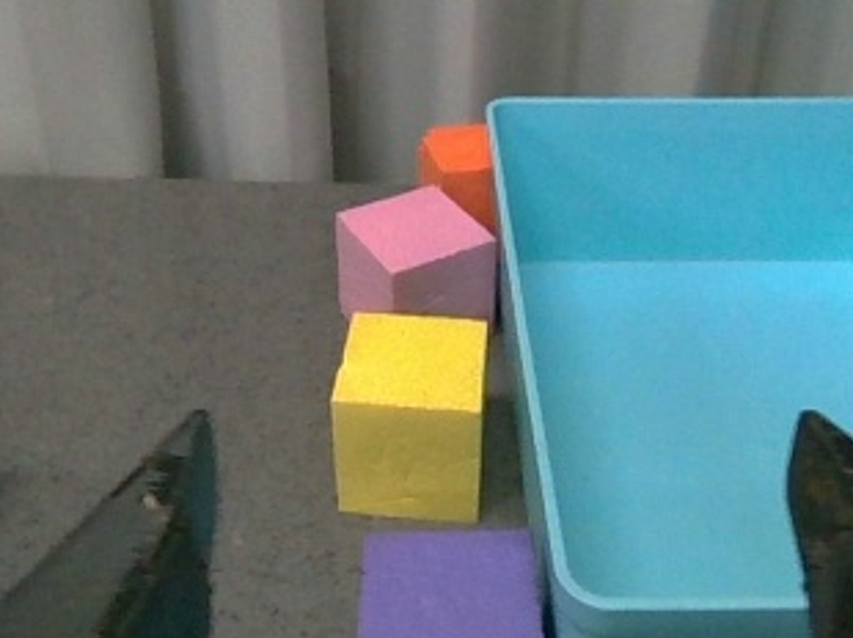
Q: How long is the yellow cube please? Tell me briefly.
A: It's 8.3 centimetres long.
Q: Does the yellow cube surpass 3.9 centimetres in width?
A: yes
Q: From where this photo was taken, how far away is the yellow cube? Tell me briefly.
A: 43.1 centimetres or so.
